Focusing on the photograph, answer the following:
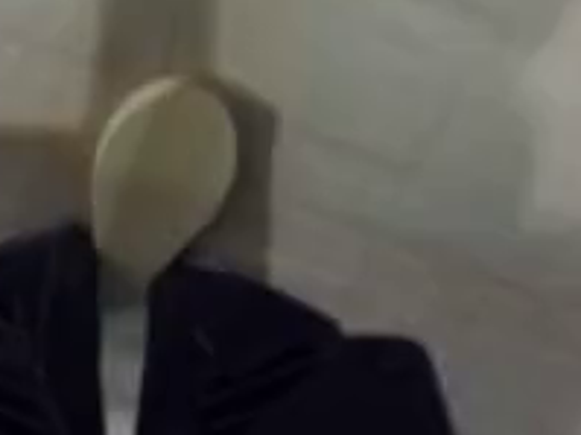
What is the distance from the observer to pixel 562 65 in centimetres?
19.6

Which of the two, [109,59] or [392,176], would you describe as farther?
[392,176]

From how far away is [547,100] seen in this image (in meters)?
0.199

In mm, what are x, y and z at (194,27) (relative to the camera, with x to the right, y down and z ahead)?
(-17, -32, 182)

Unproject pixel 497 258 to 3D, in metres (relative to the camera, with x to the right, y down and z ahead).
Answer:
(0.039, 0.008, 0.215)

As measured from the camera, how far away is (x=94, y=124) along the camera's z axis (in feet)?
0.617

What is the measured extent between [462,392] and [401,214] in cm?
4.7

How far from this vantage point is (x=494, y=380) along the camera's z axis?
0.761 feet

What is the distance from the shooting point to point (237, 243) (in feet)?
0.675

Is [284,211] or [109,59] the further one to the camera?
[284,211]

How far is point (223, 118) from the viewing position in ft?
0.620

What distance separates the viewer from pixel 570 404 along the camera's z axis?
0.238 metres

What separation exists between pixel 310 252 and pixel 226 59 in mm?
44

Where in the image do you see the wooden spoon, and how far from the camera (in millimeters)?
[162, 170], 200 millimeters

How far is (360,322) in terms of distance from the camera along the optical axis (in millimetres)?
219

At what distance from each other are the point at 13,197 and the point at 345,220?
63 millimetres
